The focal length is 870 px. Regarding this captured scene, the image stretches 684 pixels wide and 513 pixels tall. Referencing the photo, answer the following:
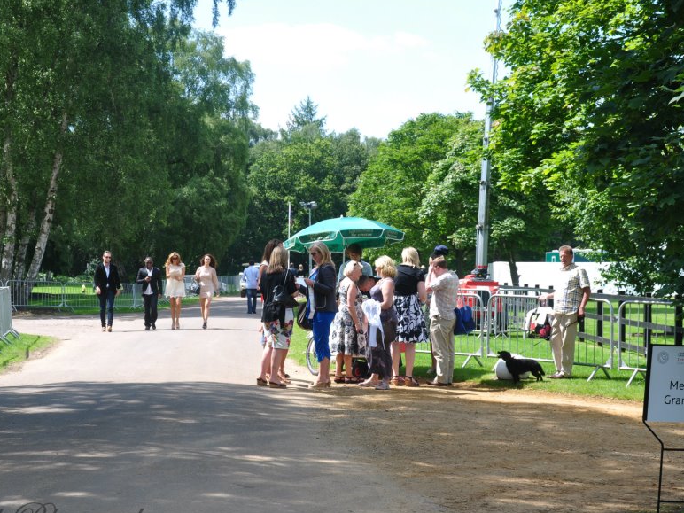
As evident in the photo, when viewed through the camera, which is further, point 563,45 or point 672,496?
point 563,45

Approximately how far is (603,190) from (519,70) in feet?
62.7

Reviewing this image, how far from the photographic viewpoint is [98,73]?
31.0 m

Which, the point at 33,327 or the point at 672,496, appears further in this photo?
the point at 33,327

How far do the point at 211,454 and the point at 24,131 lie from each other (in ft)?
84.6

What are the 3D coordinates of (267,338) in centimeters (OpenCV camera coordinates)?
(-103, 113, 1196)

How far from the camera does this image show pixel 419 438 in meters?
8.68

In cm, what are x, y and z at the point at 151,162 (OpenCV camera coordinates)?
(-786, -386, 3558)

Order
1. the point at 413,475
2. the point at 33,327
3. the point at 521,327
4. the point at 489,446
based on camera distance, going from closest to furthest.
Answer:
the point at 413,475, the point at 489,446, the point at 521,327, the point at 33,327

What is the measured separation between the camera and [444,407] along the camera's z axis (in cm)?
1083

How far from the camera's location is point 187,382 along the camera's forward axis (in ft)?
39.6

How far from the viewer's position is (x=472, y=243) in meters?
50.9

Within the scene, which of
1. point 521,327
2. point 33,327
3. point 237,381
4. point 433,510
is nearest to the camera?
point 433,510

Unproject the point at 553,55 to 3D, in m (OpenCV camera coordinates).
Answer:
(5.80, -5.52, 24.04)

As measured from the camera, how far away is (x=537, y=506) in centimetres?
615

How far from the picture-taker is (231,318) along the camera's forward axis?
2743cm

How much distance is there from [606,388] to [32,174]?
2445cm

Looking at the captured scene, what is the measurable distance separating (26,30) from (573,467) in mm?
27485

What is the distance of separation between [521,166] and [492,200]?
2235 centimetres

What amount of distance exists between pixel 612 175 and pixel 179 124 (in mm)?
39917

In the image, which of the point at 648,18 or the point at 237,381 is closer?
the point at 648,18

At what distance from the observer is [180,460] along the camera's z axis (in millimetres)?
7069

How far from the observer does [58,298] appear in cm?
3022
